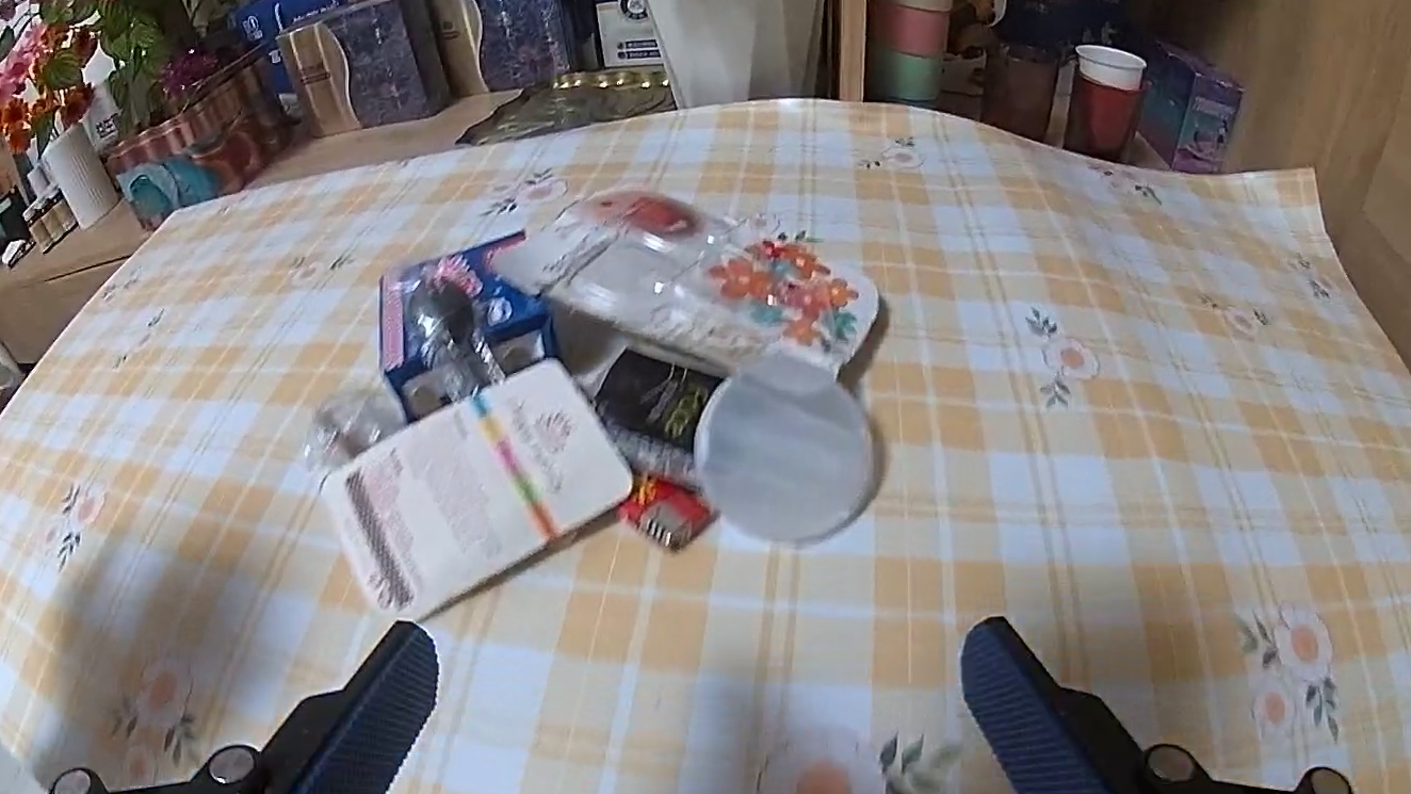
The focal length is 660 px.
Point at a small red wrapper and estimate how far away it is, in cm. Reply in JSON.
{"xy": [665, 509], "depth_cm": 23.9}
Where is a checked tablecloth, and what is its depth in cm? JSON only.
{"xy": [1075, 509], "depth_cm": 23.3}
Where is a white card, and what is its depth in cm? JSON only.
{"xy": [479, 488], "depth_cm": 23.1}
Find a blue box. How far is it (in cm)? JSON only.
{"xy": [515, 308], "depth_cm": 27.3}
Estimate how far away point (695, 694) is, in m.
0.200
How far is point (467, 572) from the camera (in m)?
0.221
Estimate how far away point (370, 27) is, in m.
0.581
